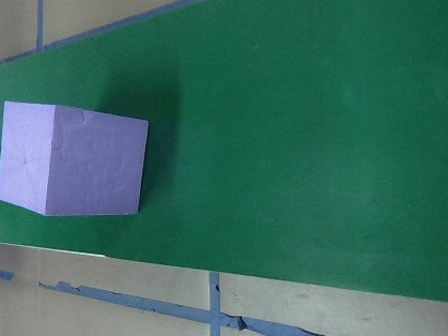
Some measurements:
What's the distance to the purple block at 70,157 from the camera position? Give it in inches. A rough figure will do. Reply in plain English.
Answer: The estimated depth of the purple block at 70,157 from the camera is 11 inches.
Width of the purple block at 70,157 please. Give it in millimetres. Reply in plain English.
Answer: The width of the purple block at 70,157 is 81 millimetres.
